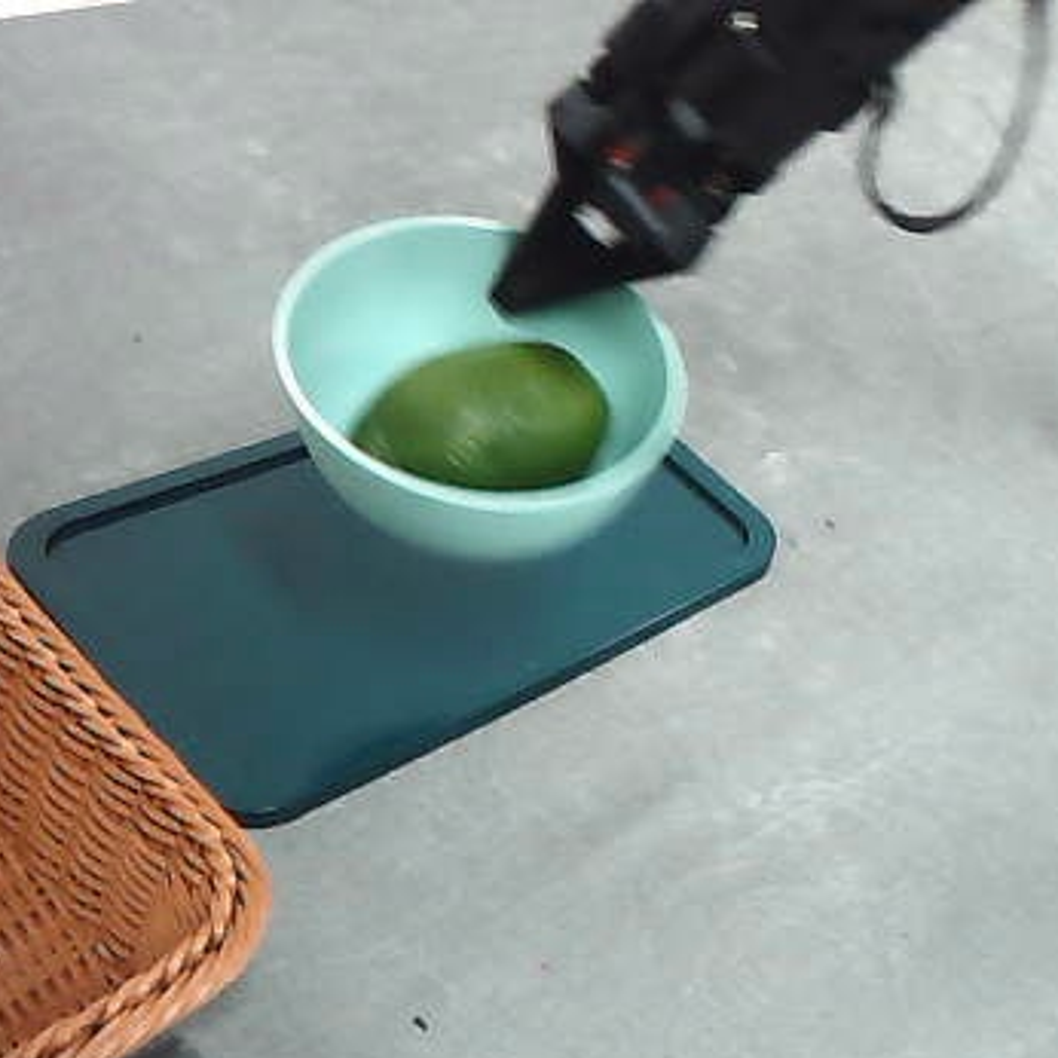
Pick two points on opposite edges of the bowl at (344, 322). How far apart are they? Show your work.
Real span ≈ 13.7 cm
Edge pixels: (282, 290), (643, 483)
Apparent span = √((643 − 282)² + (483 − 290)²) = 409 px
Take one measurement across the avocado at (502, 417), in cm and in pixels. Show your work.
Real span ≈ 9.0 cm
Edge pixels: (362, 417), (610, 417)
Apparent span = 610 − 362 = 248 px
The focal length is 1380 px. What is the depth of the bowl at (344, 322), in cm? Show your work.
Depth = focal length × real span ÷ apparent span = 1380 × 13.7 ÷ 409 = 46.2 cm
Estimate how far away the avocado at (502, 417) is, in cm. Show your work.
Depth = focal length × real span ÷ apparent span = 1380 × 9.0 ÷ 248 = 50.1 cm
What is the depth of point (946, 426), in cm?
67.7
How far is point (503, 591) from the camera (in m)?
0.540
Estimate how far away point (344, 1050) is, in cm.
41.0
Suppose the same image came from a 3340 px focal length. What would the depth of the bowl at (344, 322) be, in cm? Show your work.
Depth = focal length × real span ÷ apparent span = 3340 × 13.7 ÷ 409 = 111.9 cm
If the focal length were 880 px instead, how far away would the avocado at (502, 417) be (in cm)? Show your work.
Depth = focal length × real span ÷ apparent span = 880 × 9.0 ÷ 248 = 31.9 cm
